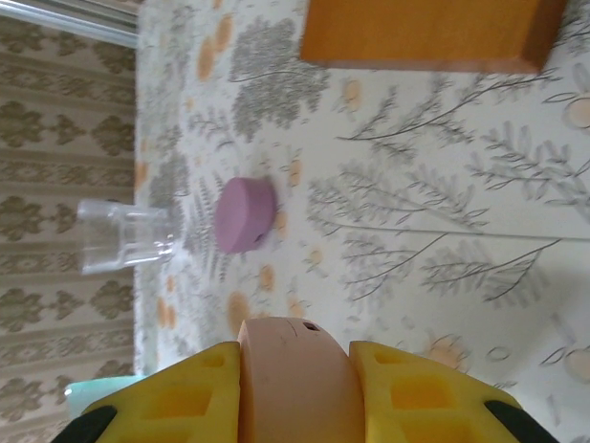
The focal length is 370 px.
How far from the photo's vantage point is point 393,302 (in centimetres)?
17.4

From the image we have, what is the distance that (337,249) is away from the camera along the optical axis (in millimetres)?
204

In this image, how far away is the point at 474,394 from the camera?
0.213 ft

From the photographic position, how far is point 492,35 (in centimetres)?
11.8

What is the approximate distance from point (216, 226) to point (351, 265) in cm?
11.9

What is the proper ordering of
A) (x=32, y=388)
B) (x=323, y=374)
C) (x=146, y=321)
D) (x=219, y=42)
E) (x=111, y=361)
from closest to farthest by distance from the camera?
(x=323, y=374) → (x=219, y=42) → (x=146, y=321) → (x=32, y=388) → (x=111, y=361)

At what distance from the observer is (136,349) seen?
1.919 ft

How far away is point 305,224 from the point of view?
22.8cm

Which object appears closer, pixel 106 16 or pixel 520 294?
pixel 520 294

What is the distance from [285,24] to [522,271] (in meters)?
0.20

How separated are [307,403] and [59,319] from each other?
668mm

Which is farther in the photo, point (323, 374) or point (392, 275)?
point (392, 275)

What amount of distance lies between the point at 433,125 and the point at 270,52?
0.490ft

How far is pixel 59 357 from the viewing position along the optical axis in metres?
0.61

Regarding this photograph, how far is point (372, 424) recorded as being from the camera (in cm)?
6.2

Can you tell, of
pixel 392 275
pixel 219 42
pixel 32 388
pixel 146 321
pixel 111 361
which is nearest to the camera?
pixel 392 275

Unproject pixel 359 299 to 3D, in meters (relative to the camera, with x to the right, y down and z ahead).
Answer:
(0.033, 0.040, 0.192)

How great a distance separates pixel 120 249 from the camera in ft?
1.35

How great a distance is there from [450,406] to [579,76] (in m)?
0.11

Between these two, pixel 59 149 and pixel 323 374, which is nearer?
pixel 323 374

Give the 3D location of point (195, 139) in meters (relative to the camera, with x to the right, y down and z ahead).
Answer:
(-0.100, -0.082, 0.373)

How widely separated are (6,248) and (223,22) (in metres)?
0.49

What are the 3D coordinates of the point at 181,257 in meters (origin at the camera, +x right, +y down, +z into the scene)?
(-0.125, 0.040, 0.410)
